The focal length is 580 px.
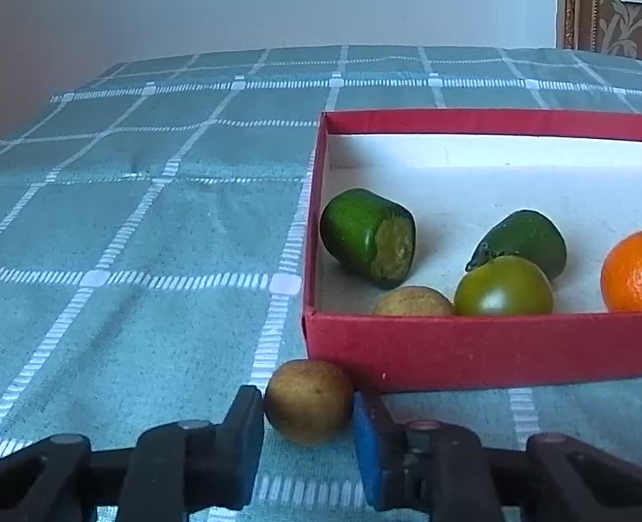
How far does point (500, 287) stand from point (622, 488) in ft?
0.363

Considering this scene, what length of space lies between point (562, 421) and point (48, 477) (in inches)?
6.11

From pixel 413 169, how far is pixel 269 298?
0.445 feet

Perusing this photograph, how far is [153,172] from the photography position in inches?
14.06

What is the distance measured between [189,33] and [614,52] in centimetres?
70.0

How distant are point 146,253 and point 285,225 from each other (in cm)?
7.1

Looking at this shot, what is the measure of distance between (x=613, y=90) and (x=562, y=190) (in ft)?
0.870

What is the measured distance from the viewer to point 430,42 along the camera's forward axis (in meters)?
0.855

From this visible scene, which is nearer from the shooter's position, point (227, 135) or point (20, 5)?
point (227, 135)

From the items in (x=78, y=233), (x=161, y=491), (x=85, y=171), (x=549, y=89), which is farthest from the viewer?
(x=549, y=89)

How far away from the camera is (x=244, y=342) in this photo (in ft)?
0.712

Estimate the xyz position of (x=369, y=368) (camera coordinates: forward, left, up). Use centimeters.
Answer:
(18.2, -1.5, -3.4)

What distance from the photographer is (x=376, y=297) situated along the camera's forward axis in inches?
9.09

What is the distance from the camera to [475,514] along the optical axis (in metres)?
0.072

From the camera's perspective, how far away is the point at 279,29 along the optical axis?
82.1 cm

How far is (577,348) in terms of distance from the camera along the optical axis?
0.566ft

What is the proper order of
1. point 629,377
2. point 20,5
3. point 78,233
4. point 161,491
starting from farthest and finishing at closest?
point 20,5, point 78,233, point 629,377, point 161,491

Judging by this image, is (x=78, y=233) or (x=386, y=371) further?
(x=78, y=233)

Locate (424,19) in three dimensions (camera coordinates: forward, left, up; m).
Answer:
(0.835, -0.161, 0.375)

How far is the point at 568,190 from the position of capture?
0.993ft

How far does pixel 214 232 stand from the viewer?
290mm

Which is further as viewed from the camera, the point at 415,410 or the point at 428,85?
the point at 428,85

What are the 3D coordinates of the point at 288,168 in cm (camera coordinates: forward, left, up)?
(35.3, 2.0, 5.7)
